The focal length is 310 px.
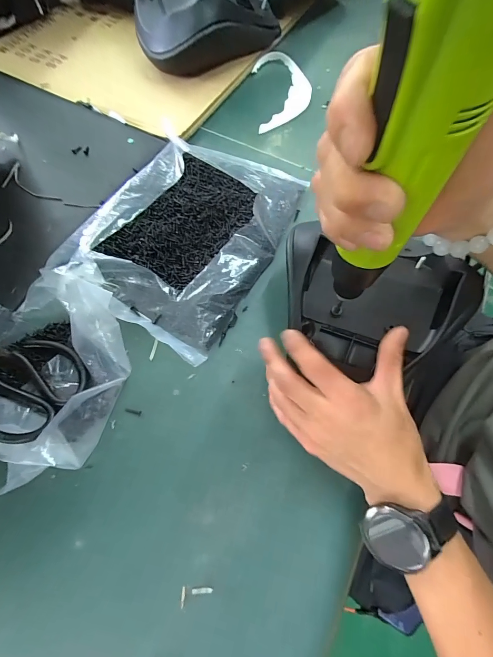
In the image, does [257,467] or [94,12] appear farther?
[94,12]

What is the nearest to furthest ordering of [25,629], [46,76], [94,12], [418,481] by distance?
[418,481], [25,629], [46,76], [94,12]

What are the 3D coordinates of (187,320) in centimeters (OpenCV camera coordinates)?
(-6.6, -0.9, 34.8)

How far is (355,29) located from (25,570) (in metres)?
0.99

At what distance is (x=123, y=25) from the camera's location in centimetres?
58.7

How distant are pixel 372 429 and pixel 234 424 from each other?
0.15m

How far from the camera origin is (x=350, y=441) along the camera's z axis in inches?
9.68

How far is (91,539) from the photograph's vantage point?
11.26 inches

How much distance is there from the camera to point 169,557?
28.3cm

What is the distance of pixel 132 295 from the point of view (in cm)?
35.6

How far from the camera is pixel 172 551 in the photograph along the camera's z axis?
0.28 m

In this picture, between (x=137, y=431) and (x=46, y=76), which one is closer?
(x=137, y=431)

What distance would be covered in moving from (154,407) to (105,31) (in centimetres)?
70.9

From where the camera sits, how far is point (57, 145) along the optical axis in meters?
0.44

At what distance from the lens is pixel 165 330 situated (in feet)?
1.14

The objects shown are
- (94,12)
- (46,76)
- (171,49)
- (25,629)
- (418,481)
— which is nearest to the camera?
(418,481)

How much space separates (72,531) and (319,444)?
0.24m

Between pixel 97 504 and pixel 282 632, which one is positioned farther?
pixel 97 504

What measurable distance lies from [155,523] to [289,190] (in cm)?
42.6

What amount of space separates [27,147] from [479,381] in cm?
67.5

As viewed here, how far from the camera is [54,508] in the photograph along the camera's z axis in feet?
0.96

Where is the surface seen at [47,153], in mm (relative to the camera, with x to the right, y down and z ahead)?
(-276, -243, 434)

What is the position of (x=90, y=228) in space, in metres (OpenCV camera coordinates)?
(-0.184, -0.118, 0.368)
